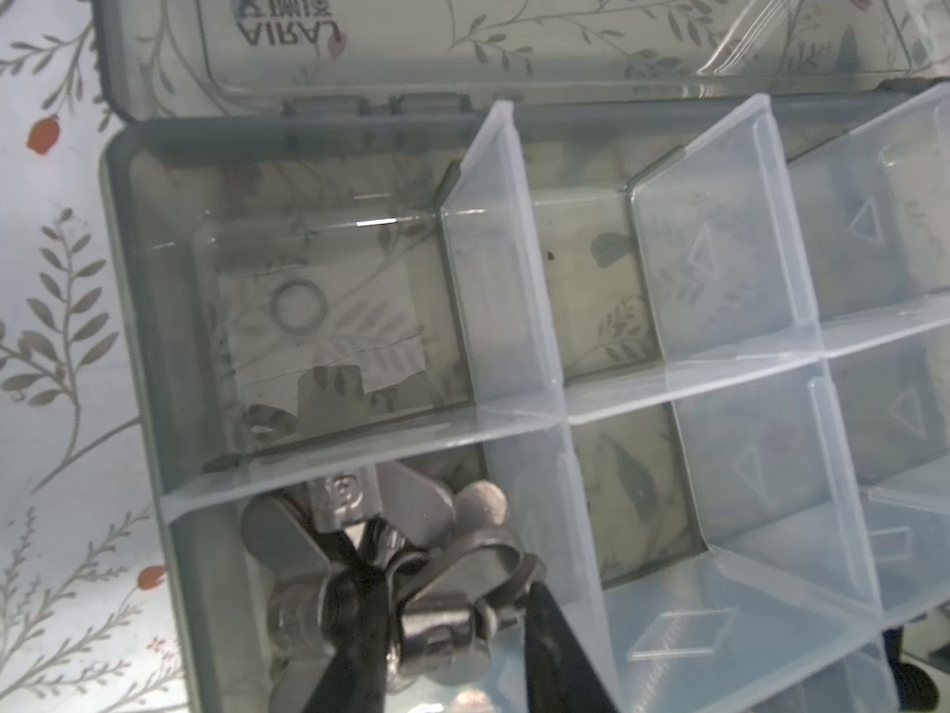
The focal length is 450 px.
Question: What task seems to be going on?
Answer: The gripper seems to be picking up or placing silver metal pieces in a compartment of the box.

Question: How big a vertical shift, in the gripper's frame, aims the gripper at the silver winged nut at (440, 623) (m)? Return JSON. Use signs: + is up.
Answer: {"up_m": -0.001}

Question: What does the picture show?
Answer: A clear plastic organizer box with dividers sits open on a leaf-patterned surface, with shiny metal pieces in one compartment and dark gripper tips above them.

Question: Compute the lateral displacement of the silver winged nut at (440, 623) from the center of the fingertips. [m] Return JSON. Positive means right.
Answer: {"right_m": -0.003}

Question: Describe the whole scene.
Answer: An open, see-through plastic box with several divided compartments rests on a white surface printed with leafy stems and small red shapes. One near compartment on the left holds a pile of silver metal parts with flat wings, and two dark gripper fingers reach in from the bottom edge. The other compartments in view look mostly empty.

